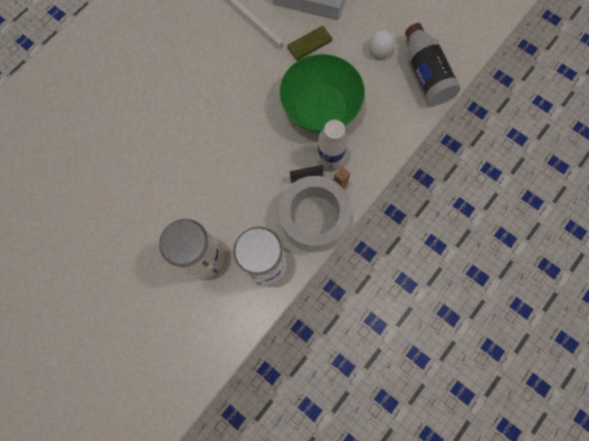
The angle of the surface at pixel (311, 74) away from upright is 37 degrees.
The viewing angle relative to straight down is 16 degrees.
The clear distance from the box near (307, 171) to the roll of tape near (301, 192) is 1.3 cm.
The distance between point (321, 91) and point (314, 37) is 10.8 cm.
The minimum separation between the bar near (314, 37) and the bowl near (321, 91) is 4.5 cm.
